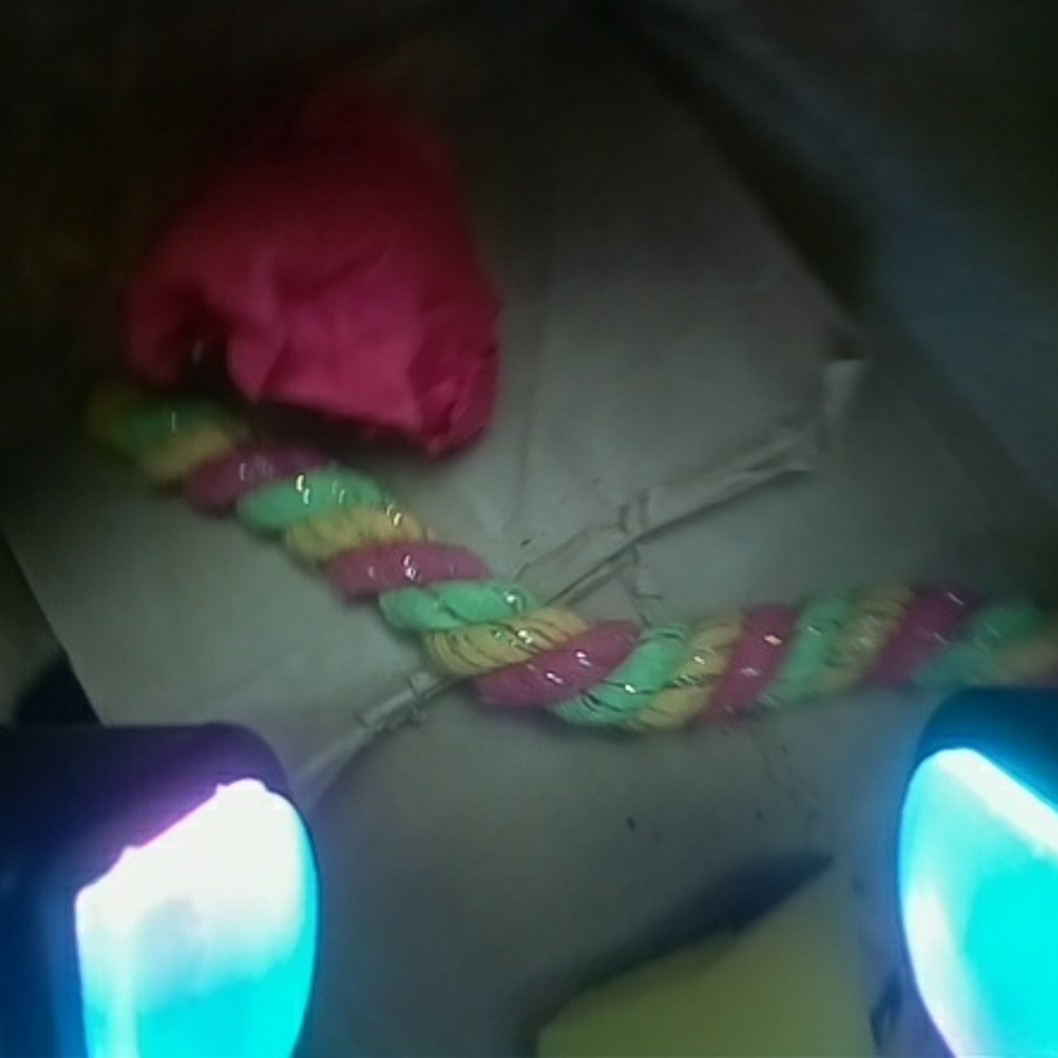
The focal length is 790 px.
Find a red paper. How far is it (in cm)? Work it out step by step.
Position in the image: (323, 294)
Endpoints: (174, 215), (498, 299)
Apparent size = sqrt((498 - 174)**2 + (299 - 215)**2) = 335 px
Physical size ~ 4.9 cm
Distance = focal length * physical size / apparent size = 790 * 4.9 / 335 = 11.6 cm
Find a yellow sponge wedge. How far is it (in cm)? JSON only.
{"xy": [720, 987], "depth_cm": 12.4}
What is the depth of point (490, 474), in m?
0.152
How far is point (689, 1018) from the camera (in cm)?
12.3
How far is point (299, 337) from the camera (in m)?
0.109
